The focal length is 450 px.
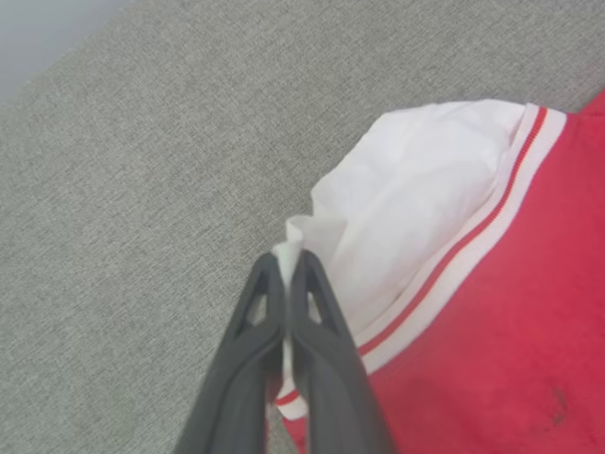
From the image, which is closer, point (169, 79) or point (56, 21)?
point (169, 79)

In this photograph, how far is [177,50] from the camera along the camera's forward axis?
0.25 m

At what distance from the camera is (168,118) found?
0.783 ft

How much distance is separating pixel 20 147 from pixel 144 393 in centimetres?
15.7

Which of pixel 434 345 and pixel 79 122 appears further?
pixel 79 122

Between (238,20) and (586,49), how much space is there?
17.6 centimetres

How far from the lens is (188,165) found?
229 millimetres

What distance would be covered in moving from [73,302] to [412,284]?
0.524 ft

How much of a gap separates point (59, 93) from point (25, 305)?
0.400 ft

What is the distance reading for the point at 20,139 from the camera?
0.26 m

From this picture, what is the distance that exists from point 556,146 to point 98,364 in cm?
23.1

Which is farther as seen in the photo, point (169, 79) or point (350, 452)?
point (169, 79)

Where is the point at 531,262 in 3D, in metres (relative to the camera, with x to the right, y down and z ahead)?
(0.098, 0.015, 0.192)

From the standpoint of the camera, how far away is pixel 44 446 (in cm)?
20.2

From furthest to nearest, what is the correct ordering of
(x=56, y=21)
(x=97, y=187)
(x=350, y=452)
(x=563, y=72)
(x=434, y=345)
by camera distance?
(x=56, y=21) → (x=97, y=187) → (x=563, y=72) → (x=434, y=345) → (x=350, y=452)

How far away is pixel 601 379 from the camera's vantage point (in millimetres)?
178

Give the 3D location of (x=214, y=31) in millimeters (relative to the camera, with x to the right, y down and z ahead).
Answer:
(-48, -108, 250)

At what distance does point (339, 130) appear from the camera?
0.721 feet

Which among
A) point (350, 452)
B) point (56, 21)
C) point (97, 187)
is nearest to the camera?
point (350, 452)

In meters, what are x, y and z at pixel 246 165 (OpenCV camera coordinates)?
(-0.027, -0.030, 0.223)

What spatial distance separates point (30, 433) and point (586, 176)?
0.28 meters

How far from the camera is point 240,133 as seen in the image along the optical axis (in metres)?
0.23

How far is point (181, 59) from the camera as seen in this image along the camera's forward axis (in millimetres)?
249
